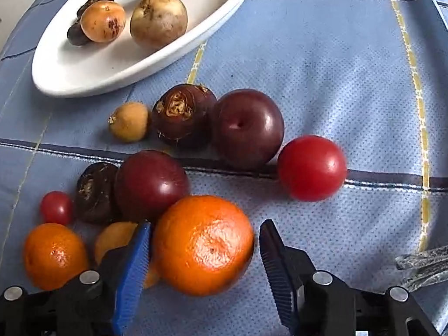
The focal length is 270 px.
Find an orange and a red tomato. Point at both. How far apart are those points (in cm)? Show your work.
Orange: pixel (204, 236), depth ≈ 10.3 cm
Red tomato: pixel (311, 167), depth ≈ 11.0 cm
Difference across the image ≈ 5.3 cm
Depth difference = 11.0 - 10.3 = 0.7 cm
Straight-line distance = √(difference across the image² + depth difference²) = √(5.3² + 0.7²) = 5.3 cm
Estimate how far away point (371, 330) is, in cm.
6.0
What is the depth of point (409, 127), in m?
0.12
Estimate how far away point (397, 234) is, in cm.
10.4
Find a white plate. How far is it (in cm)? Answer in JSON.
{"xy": [64, 70], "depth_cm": 23.6}
